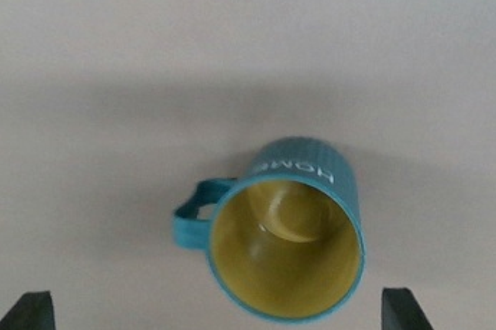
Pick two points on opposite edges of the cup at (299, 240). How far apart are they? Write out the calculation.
True size ≈ 8.4 cm
Opposite edges: (237, 178), (351, 291)
Size in the image = √((351 − 237)² + (291 − 178)²) = 161 px
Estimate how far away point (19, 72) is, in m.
0.390
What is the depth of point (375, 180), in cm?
36.5
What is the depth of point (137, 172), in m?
0.390
